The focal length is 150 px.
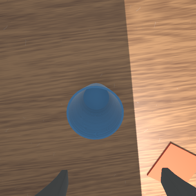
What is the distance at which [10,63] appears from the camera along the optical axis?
0.301 meters

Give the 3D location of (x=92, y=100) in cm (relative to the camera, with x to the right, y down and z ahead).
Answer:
(-1.1, 0.5, 31.6)

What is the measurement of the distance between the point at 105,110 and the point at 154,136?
13.4 centimetres

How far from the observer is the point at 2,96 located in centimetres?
31.9

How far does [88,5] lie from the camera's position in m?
0.274

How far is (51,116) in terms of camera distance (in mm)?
329

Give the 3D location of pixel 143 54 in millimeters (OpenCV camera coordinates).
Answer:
(89, -85, 295)

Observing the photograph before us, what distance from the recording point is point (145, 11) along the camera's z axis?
27.6 centimetres

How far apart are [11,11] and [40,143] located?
26.6cm

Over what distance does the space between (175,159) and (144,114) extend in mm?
138

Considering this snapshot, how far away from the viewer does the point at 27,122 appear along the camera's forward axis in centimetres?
33.4

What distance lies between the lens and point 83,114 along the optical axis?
0.280 m

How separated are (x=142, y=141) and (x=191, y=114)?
0.123 m

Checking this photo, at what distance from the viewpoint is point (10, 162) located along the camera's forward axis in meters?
0.360

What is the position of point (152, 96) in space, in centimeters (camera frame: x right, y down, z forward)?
(11.6, -0.3, 31.7)

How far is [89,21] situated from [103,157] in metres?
0.292

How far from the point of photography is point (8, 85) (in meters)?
0.312

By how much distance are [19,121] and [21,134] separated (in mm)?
32
